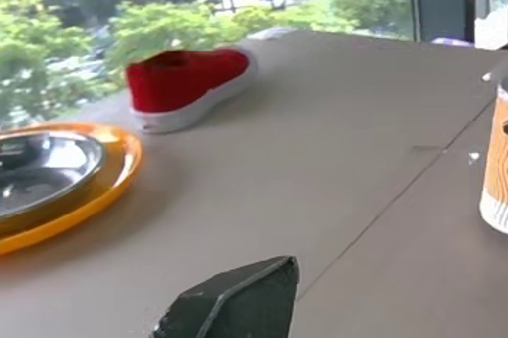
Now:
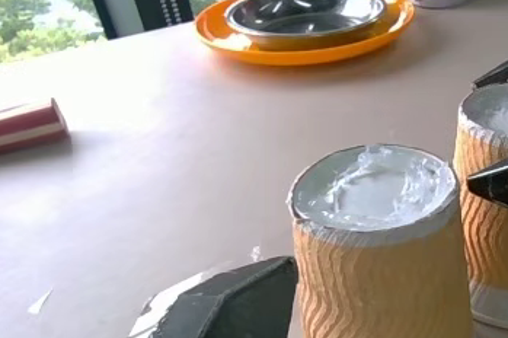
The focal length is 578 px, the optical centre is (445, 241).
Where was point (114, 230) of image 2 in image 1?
out of view
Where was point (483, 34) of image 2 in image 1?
[232, 155]
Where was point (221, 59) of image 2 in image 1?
out of view
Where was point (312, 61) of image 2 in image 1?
[23, 242]
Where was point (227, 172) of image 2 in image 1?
out of view
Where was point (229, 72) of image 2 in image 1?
out of view
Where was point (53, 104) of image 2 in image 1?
out of view
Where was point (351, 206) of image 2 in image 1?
out of view
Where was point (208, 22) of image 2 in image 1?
out of view
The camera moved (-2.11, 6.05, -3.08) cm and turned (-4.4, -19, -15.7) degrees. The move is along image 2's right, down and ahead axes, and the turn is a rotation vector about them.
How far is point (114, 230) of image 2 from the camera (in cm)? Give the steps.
Match in image 1: out of view, so can't triangulate
Depth by eye ≈ 31.5 cm
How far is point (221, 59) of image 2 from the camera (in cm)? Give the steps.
Match in image 1: out of view, so can't triangulate
Depth by eye ≈ 50.8 cm
